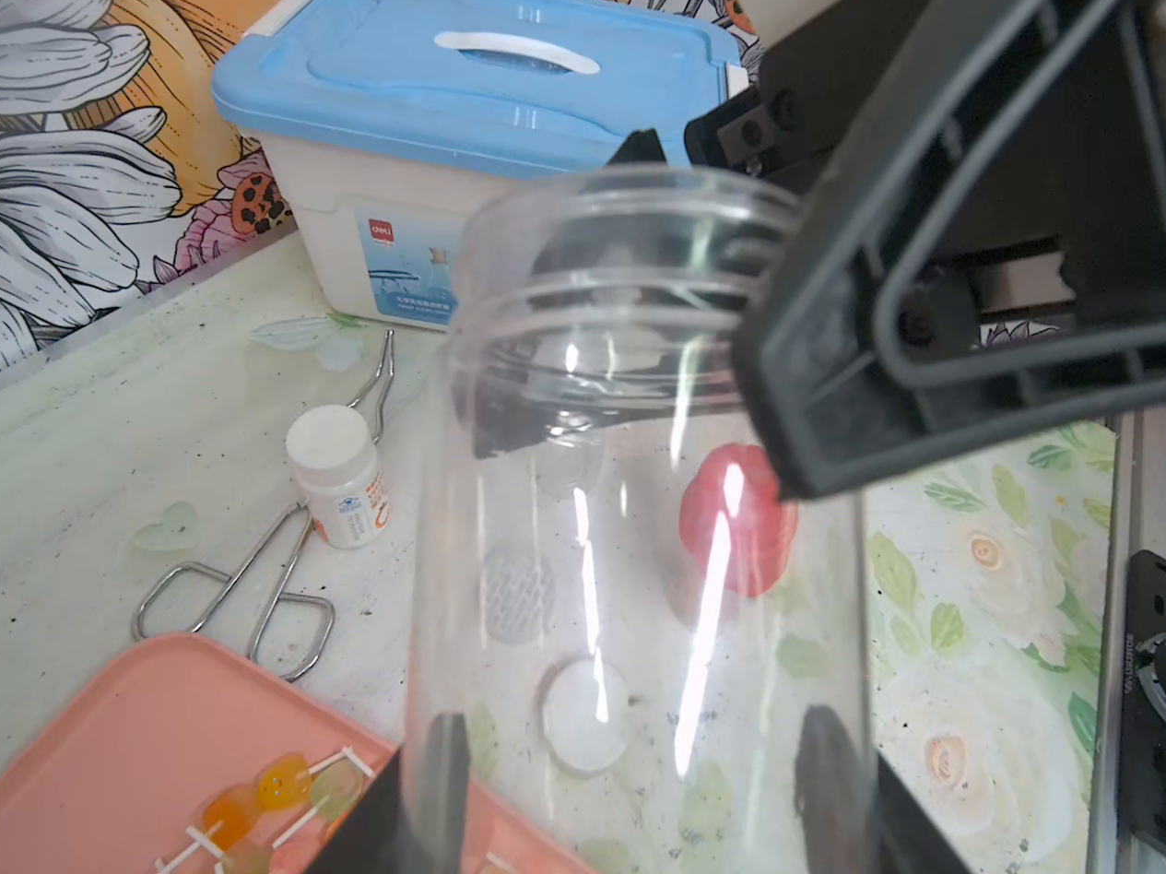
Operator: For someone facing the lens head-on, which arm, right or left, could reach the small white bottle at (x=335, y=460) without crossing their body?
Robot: right
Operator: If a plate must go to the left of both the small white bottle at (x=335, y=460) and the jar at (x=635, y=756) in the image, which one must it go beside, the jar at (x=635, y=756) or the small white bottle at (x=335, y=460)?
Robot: the small white bottle
